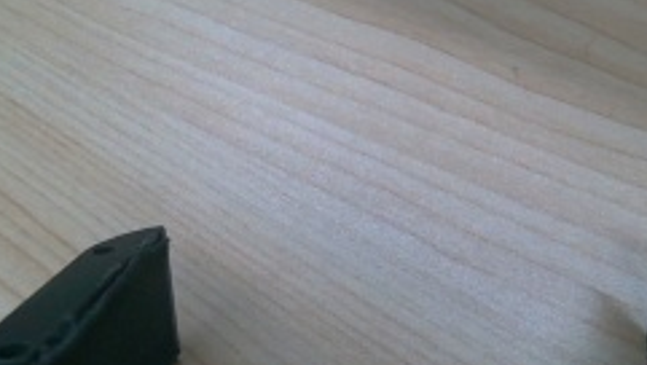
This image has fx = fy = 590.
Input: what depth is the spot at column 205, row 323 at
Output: Roughly 103 mm.
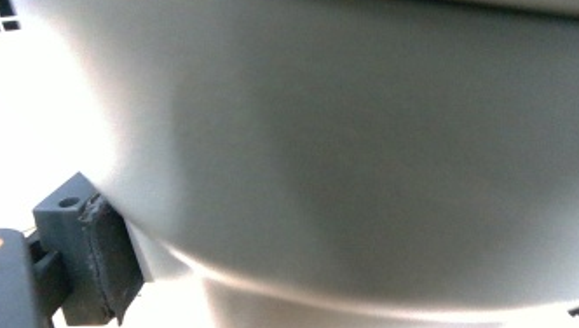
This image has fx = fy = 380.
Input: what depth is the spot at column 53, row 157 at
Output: Roughly 241 mm.
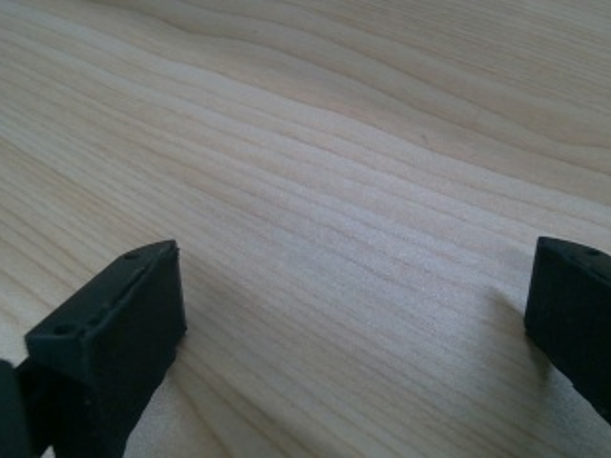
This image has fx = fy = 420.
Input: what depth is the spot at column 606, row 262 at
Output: Roughly 70 mm.
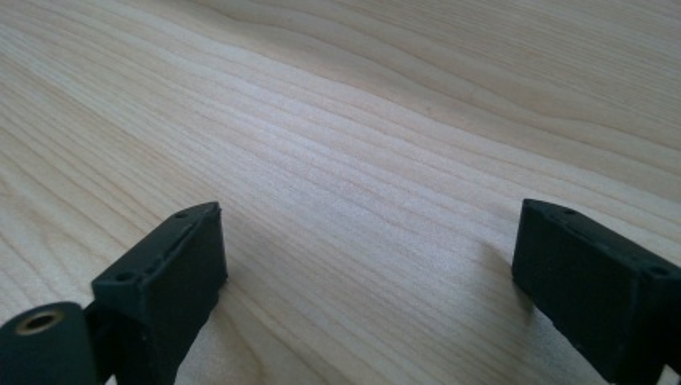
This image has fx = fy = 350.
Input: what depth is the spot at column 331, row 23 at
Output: Roughly 153 mm.
